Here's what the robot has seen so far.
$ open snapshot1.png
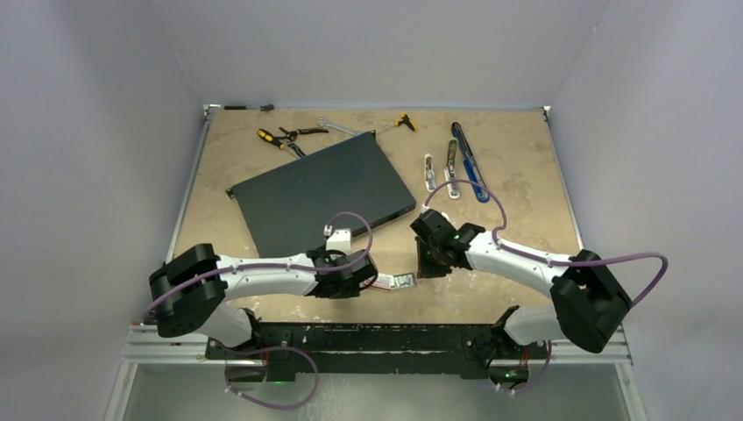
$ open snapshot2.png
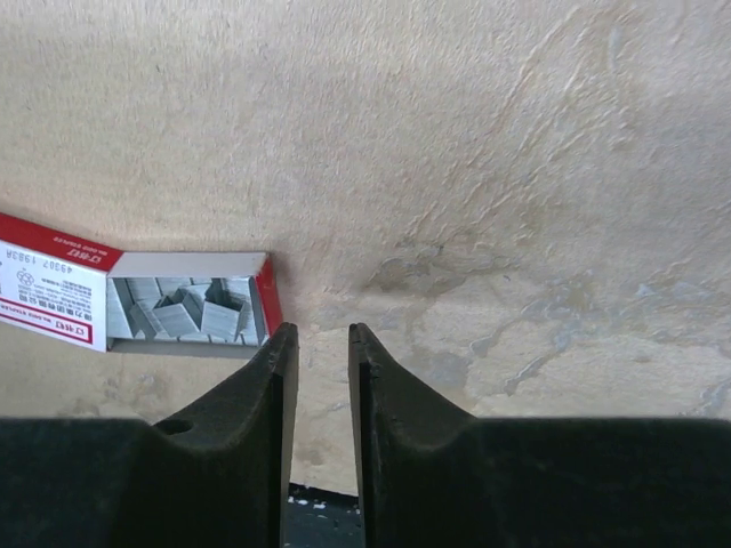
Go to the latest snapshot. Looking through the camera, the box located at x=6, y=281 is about 169 mm away.
